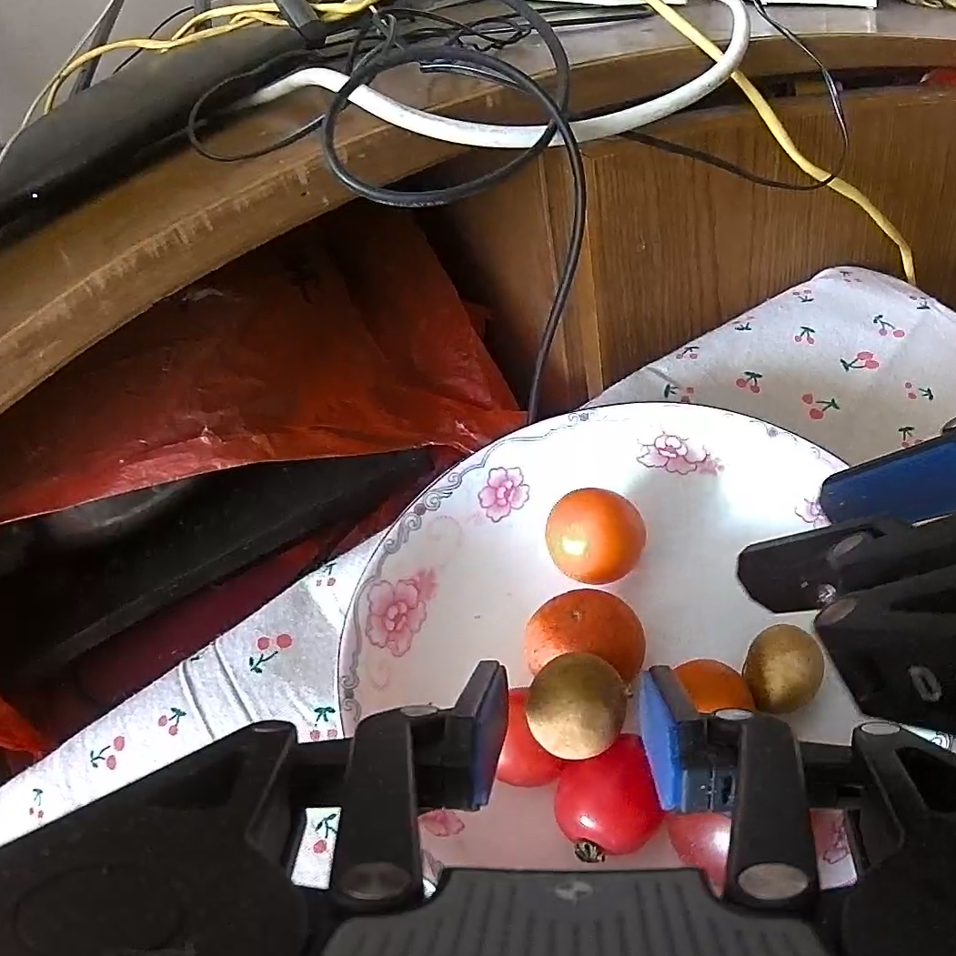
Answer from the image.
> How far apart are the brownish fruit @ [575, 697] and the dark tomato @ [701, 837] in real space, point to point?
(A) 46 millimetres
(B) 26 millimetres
A
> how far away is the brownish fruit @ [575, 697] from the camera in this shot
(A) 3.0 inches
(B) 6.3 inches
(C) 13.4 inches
B
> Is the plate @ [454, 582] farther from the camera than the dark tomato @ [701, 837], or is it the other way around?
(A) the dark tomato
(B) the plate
B
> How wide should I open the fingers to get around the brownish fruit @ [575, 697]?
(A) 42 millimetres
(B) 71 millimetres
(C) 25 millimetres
C
